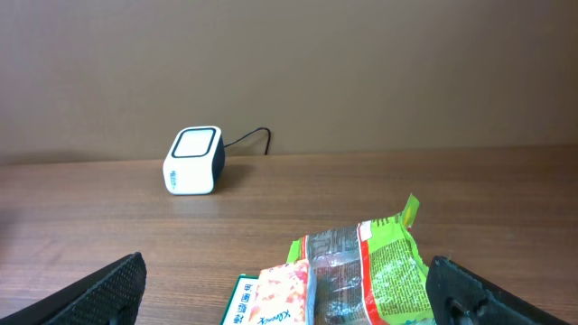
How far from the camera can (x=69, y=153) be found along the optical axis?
71.9 centimetres

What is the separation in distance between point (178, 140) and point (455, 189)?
48.5 cm

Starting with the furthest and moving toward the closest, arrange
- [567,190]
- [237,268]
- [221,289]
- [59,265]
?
[567,190] → [59,265] → [237,268] → [221,289]

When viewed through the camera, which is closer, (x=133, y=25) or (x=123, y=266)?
(x=123, y=266)

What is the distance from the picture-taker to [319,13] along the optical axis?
51.9 centimetres

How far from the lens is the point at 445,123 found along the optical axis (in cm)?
57.8

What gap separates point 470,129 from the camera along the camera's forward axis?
1.893 feet

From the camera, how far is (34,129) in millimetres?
699

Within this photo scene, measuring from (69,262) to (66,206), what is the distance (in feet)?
0.607

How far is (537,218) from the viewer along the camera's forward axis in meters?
0.380

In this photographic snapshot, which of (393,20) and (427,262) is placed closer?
(427,262)

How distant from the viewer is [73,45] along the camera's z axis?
59.6cm

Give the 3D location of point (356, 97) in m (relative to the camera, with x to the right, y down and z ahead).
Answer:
(0.138, -0.127, 0.577)

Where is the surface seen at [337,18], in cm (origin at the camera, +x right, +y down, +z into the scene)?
(9.1, -25.5, 51.9)

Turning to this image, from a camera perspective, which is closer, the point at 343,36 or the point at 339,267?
the point at 339,267

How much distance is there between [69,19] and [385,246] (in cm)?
70.2

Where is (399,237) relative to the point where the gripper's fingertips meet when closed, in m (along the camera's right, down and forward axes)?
(0.102, 0.033, 0.167)

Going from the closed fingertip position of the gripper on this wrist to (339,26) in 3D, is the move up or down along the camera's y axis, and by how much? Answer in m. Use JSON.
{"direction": "up", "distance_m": 0.278}

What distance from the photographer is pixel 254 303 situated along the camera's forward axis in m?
0.251

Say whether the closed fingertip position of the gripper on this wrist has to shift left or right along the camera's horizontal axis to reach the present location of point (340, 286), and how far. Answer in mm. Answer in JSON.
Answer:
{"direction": "right", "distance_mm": 49}

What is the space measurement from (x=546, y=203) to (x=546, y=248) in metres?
0.105

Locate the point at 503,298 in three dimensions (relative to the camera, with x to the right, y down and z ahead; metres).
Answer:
(0.049, 0.031, 0.065)

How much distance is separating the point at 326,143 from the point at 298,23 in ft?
0.791

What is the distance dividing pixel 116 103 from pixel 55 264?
37.5cm

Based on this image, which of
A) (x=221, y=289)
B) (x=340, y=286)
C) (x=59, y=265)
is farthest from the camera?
(x=59, y=265)

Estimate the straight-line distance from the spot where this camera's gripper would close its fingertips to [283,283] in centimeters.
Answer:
17.8

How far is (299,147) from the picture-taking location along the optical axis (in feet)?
2.090
